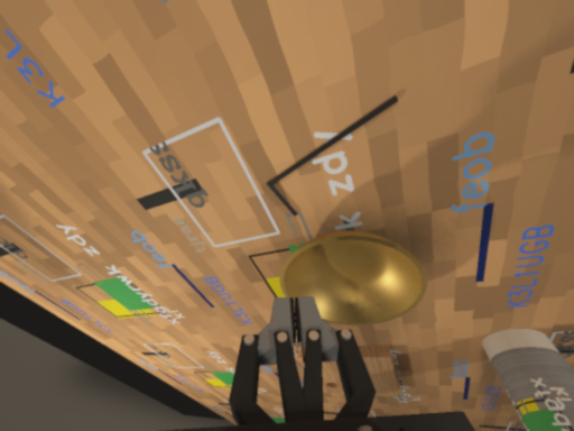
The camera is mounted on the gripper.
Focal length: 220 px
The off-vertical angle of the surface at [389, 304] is 30 deg.
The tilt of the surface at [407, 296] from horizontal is 64 deg.
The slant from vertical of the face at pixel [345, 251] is 90 deg.
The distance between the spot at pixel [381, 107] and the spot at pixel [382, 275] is 12.0 centimeters.
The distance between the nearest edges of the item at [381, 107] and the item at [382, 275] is 2.0 centimeters.
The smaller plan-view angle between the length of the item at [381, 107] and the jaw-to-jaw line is 38 deg.
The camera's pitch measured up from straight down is 37 deg.
